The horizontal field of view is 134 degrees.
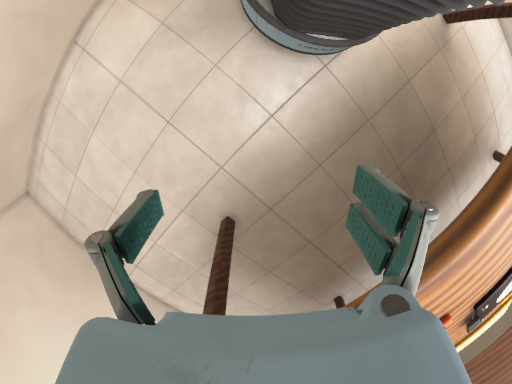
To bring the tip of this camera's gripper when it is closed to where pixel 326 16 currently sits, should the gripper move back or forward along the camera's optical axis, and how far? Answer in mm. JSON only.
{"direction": "forward", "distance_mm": 213}

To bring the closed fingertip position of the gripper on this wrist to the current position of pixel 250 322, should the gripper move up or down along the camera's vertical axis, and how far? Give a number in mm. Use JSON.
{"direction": "down", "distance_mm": 22}

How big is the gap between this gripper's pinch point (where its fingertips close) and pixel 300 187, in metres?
0.855

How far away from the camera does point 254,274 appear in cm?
121.3

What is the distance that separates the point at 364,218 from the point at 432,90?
112.5 centimetres

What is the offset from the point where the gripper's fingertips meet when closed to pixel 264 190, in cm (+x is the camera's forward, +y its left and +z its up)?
(83.7, -3.7, 1.2)

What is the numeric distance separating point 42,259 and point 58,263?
11.5 cm

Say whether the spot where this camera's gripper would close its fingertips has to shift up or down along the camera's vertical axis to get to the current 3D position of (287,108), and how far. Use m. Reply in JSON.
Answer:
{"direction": "up", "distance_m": 0.332}

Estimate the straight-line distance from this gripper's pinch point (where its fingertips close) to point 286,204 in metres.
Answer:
0.883

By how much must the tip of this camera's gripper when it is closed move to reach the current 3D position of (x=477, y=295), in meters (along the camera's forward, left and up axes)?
(0.112, -0.453, -0.207)

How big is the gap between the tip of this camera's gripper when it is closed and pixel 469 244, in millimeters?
267

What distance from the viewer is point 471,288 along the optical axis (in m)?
0.219

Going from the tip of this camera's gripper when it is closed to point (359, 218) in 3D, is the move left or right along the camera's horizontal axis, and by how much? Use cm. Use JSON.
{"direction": "right", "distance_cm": 6.1}

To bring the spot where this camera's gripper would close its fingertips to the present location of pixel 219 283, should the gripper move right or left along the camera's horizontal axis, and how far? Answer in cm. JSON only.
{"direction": "left", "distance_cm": 12.0}

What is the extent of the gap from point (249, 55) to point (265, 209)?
67.0 cm

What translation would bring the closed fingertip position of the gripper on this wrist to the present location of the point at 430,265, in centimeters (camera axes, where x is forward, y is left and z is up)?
(6.7, -21.4, -8.5)

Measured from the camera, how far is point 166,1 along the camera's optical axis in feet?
1.910

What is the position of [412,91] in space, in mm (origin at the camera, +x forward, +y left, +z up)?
(746, -718, 461)

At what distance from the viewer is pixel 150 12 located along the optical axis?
59.8 cm

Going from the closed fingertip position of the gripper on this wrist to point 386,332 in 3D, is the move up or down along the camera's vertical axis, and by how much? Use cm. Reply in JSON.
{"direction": "down", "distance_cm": 2.1}
